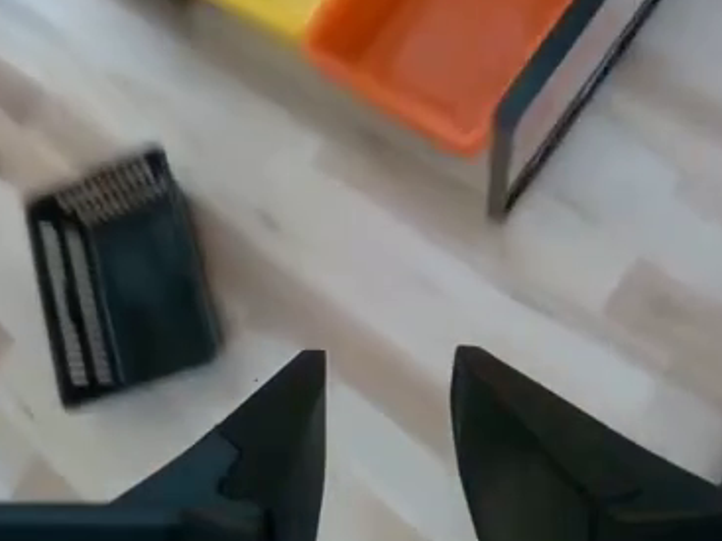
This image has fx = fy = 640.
Prompt: Taking 0.28 m as the threshold, is the spot at pixel (154,345) beyond it from the camera? (yes/no)
Response: yes

Prompt: At what distance from the camera does the spot at pixel (191,256) appear (m)? Digits only.
Response: 0.427

Prompt: Quick one: depth of the spot at pixel (341,388) (m)? Digits only.
Response: 0.421

Prompt: The spot at pixel (36,390) or the spot at pixel (447,490), which one's closer?
Response: spot at pixel (447,490)

Prompt: Range to the spot at pixel (136,455) (m)? Digits only.
Response: 0.443

Prompt: How far is the spot at pixel (355,191) from where the picture was taken (m)? Digits only.
Response: 0.435

Prompt: Roughly how far is the spot at pixel (36,390) from the spot at pixel (154,345) in the actual scene (m)? Digits only.
Response: 0.105

